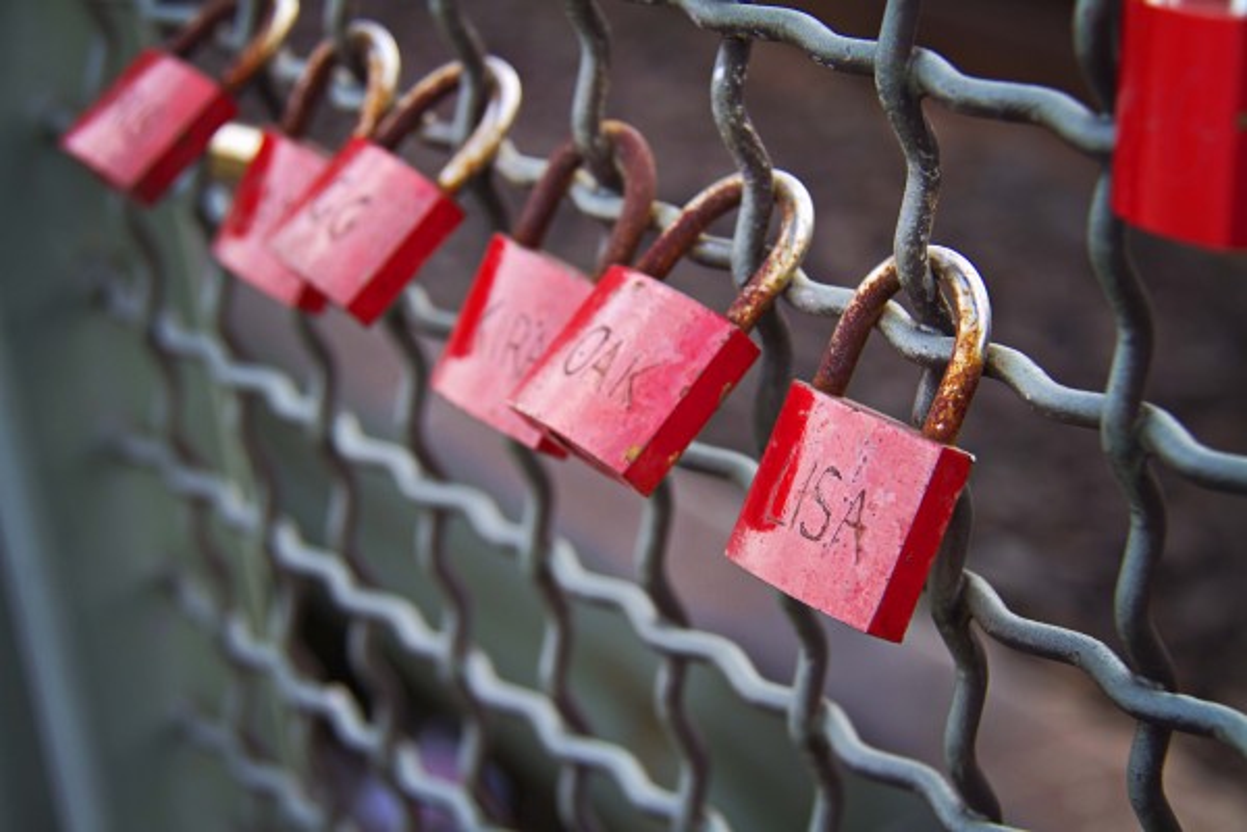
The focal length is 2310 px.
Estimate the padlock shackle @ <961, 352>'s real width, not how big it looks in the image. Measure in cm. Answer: 2.9 cm
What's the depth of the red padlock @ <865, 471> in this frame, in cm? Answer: 40.5 cm
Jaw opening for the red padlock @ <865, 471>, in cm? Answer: 3.4 cm
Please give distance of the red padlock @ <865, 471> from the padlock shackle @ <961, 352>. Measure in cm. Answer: 2.7 cm
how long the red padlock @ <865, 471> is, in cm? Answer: 6.7 cm
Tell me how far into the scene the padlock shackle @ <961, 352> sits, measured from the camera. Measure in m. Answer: 0.407 m
